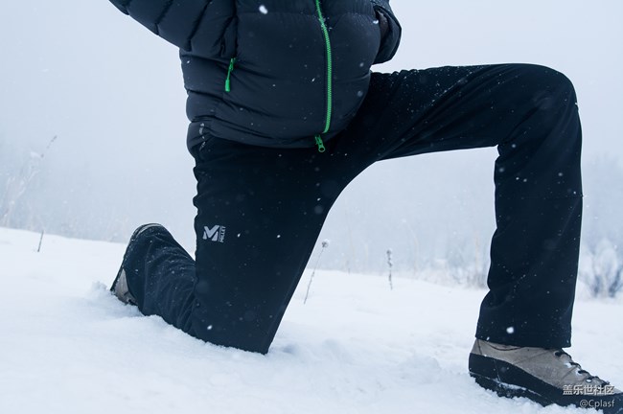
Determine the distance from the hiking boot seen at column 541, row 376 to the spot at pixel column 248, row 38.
around 0.77m

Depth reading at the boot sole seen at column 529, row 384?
around 1.29m

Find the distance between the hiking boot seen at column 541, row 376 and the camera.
around 1.29m

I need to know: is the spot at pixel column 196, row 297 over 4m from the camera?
no

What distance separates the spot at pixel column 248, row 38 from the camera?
around 1.33m

